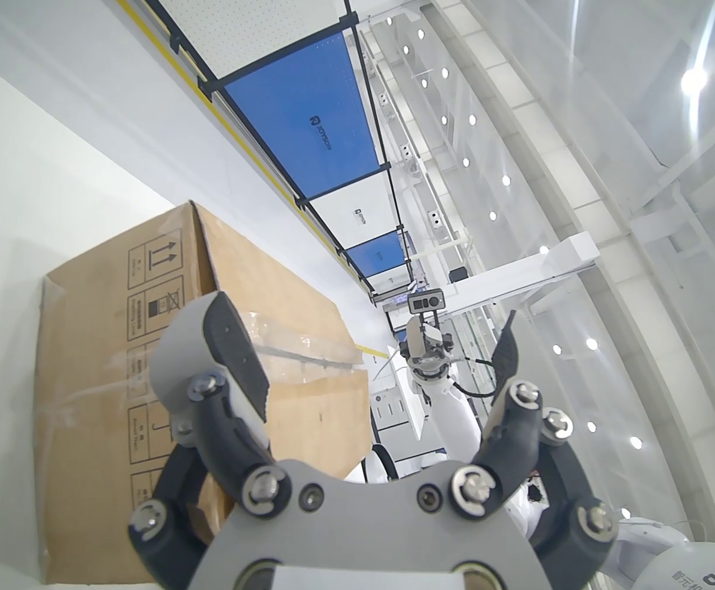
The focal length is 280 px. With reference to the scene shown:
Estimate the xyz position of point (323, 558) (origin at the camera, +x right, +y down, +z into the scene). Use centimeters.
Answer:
(-0.6, 4.9, 4.9)

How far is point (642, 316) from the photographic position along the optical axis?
154.76 inches

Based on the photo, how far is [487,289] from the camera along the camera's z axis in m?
5.731

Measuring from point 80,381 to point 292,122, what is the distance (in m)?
2.741

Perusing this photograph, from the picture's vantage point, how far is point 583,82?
3877mm

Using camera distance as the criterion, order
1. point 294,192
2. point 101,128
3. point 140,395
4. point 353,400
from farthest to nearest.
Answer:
point 294,192 → point 101,128 → point 353,400 → point 140,395

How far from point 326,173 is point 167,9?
1779 mm

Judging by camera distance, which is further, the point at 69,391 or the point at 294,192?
the point at 294,192

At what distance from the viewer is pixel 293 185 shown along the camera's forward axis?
3.120m

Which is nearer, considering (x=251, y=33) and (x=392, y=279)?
(x=251, y=33)

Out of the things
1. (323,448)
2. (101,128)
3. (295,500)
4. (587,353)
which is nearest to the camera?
(295,500)

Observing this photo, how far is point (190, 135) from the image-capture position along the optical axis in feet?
5.610

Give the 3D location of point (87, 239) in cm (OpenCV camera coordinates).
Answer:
(-28.2, -5.7, 28.9)

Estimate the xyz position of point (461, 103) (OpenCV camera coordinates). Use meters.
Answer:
(2.296, -4.246, 6.067)

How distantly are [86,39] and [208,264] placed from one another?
1.796 metres

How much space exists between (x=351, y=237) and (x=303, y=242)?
1327 millimetres

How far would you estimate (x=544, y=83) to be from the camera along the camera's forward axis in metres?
4.541

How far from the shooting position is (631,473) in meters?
4.427

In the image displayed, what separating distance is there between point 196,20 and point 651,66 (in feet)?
16.263

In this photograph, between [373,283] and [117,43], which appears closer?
[117,43]

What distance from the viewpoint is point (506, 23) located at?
468.5 centimetres

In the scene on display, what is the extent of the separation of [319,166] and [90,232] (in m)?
2.964

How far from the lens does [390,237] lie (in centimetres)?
462.2
